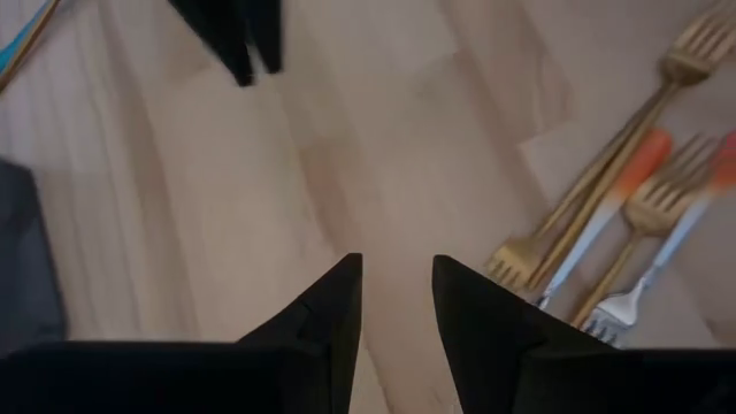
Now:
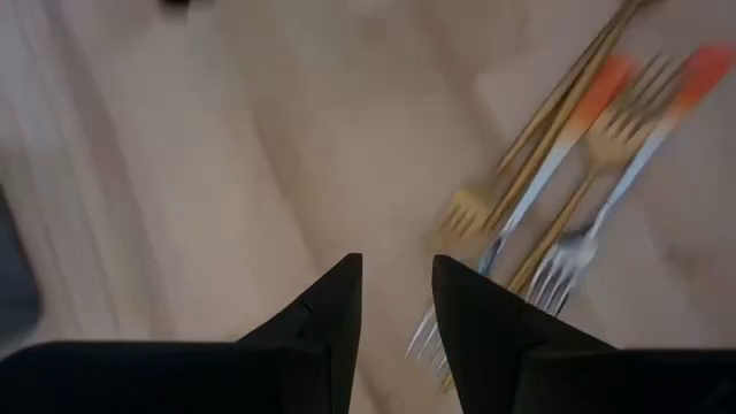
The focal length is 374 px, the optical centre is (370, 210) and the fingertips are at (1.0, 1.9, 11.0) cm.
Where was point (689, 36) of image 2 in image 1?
[726, 117]
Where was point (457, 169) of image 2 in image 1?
[500, 227]
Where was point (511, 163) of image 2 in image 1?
[554, 226]
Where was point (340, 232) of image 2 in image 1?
[380, 274]
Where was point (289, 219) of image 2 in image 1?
[328, 256]
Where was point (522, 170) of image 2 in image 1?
[565, 233]
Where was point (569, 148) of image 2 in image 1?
[612, 215]
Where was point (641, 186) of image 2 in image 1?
[682, 255]
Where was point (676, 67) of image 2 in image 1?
[716, 144]
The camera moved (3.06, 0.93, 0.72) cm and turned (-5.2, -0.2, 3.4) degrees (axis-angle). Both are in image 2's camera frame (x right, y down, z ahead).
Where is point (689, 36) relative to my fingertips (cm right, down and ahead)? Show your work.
Same point in image 1: (726, 117)
Lens distortion: small
With the camera's turn undone = (726, 117) rotated by (5.2, 0.2, -3.4) degrees = (732, 58)
Shift in x = 732 - 689 = 43 px
Pixels from centre = 732 - 370 = 362 px
Depth = (focal length × move right - pixels from centre × move ahead) / shift = (374 × 3.06 - 362 × 0.72) / 43 = (1144.44 - 260.64) / 43 = 883.8 / 43 = 20.6 cm
Right of the camera ≈ 17.8 cm
Down from the camera ≈ -9.7 cm
From the fingertips = (right, down, depth) - fingertips = (17.8, -9.7, 20.6) - (1.0, 1.9, 11.0) = (16.8, -11.6, 9.6) cm
Would the fingertips close on that exact spot? no
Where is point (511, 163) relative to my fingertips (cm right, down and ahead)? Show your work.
Same point in image 1: (554, 226)
Lens distortion: small
With the camera's turn undone = (554, 226) rotated by (5.2, 0.2, -3.4) degrees = (556, 181)
Shift in x = 556 - 511 = 45 px
Pixels from centre = 556 - 370 = 186 px
Depth = (focal length × move right - pixels from centre × move ahead) / shift = (374 × 3.06 - 186 × 0.72) / 45 = (1144.44 - 133.92) / 45 = 1010.52 / 45 = 22.5 cm
Right of the camera = (x - centre x) × depth / focal length = (511 - 370) × 22.5 / 374 = 8.5 cm
Down from the camera = (y - centre y) × depth / focal length = (163 - 210) × 22.5 / 374 = -2.8 cm
From the fingertips = (right, down, depth) - fingertips = (8.5, -2.8, 22.5) - (1.0, 1.9, 11.0) = (7.5, -4.7, 11.5) cm
Would the fingertips close on that exact spot? no
